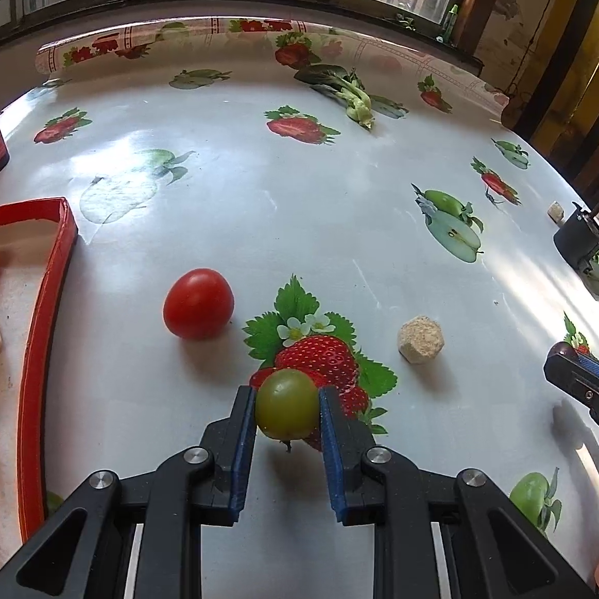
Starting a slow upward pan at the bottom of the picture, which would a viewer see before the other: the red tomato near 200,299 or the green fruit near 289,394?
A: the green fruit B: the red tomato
A: the green fruit

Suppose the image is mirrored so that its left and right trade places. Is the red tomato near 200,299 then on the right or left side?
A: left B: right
B: right

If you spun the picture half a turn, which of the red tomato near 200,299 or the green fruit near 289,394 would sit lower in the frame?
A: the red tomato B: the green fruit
A: the red tomato

